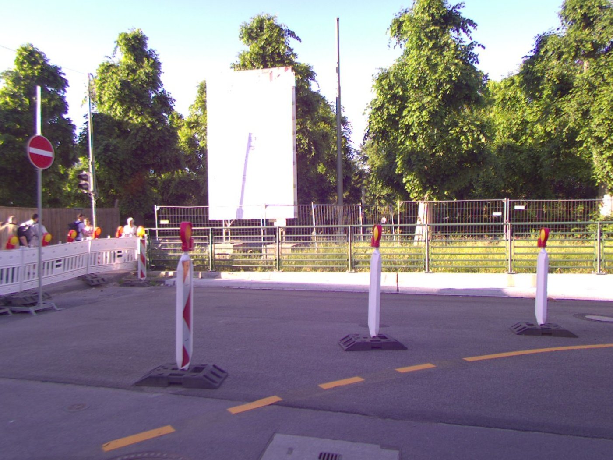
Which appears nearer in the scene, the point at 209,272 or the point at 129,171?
the point at 209,272

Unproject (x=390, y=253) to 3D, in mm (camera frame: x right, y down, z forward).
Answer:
(2388, 658, 12470)

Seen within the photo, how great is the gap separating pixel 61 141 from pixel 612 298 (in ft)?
80.7

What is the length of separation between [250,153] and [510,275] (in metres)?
8.63

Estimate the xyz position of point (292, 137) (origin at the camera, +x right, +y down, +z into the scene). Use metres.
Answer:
(-0.49, -2.99, 14.63)

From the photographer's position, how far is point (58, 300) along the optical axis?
8931 millimetres

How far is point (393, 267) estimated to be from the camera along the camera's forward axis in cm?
1195

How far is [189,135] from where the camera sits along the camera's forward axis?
26.5 meters

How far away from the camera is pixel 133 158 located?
19.7 meters

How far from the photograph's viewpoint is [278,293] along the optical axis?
33.1 ft

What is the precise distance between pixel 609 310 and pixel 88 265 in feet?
39.4

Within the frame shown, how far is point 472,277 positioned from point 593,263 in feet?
9.21

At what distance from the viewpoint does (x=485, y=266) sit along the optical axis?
11.4m

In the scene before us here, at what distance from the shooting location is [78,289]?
1068cm

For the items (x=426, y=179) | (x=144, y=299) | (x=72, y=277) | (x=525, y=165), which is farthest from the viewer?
(x=525, y=165)

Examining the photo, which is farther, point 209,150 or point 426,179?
point 426,179

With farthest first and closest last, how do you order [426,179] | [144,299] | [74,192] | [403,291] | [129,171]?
[74,192], [129,171], [426,179], [403,291], [144,299]

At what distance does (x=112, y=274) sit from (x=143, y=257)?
1.21 m

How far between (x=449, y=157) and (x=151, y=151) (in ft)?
43.2

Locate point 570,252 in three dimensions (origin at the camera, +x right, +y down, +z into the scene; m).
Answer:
(6.89, 0.57, 11.53)

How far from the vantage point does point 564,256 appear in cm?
1144

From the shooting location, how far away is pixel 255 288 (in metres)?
10.7

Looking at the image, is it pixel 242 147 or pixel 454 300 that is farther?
pixel 242 147
